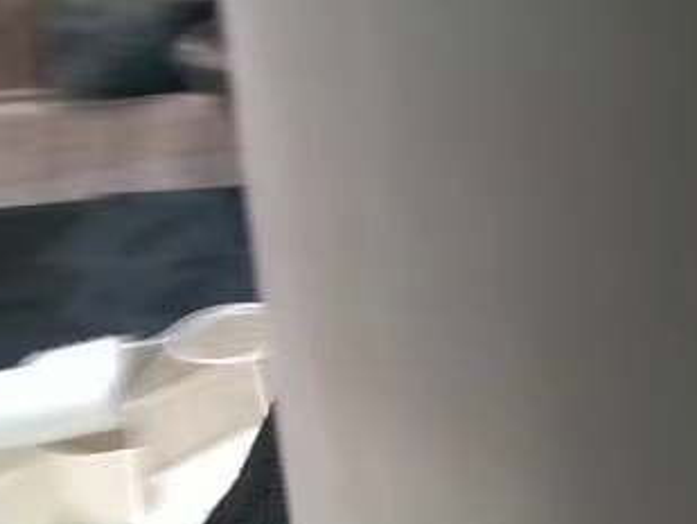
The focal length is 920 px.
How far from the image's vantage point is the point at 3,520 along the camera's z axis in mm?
305

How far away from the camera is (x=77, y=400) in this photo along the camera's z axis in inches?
13.10

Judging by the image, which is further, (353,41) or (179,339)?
(179,339)

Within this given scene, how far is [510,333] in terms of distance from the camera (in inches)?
1.86

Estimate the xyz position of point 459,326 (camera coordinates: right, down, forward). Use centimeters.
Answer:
(0.6, 0.3, 4.9)

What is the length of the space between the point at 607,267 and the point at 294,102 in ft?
0.062

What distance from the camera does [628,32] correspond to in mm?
40

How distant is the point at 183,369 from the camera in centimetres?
35.2

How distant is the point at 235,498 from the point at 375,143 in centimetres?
4.4

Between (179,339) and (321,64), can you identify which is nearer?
(321,64)

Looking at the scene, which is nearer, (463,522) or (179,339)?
(463,522)

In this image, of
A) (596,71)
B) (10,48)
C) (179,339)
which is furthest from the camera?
(10,48)

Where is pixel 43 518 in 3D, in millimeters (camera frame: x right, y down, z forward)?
(-98, 84, 313)

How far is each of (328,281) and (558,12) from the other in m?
0.020

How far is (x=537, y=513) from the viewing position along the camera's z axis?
51 mm

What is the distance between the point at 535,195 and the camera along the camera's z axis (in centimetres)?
4.4

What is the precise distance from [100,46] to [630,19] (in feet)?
3.181

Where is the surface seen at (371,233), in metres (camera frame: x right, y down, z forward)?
(0.001, -0.001, 0.050)

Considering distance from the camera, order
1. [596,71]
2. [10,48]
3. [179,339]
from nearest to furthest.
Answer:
[596,71], [179,339], [10,48]

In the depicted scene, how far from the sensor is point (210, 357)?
14.18 inches

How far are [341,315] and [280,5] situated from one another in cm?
1.7

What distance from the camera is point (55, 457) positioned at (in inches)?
12.78
